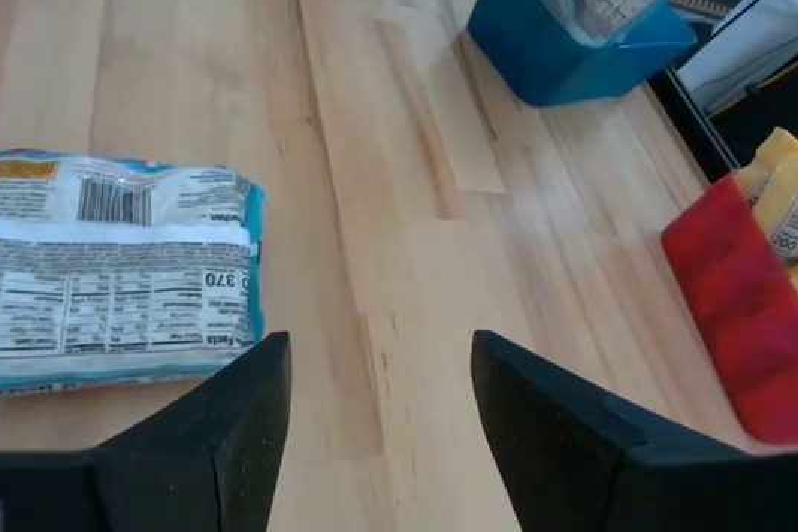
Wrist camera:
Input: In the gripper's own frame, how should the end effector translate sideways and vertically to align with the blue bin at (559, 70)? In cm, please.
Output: Right by 16.6 centimetres and up by 6.6 centimetres
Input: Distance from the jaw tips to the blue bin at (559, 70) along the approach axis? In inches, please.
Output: 12.8 inches
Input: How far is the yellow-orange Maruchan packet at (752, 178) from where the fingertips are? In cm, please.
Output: 35.2 centimetres
